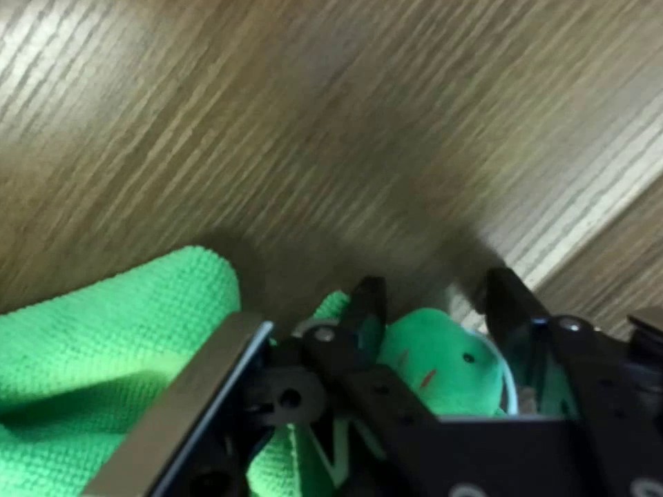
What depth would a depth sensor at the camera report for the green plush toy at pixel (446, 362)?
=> roughly 0.141 m
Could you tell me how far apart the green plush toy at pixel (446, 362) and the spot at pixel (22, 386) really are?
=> roughly 0.121 m
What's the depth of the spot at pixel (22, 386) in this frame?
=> roughly 0.149 m
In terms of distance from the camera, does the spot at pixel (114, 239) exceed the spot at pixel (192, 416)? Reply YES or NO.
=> YES
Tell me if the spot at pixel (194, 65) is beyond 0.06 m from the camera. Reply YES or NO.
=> YES
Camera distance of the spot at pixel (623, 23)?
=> roughly 0.145 m
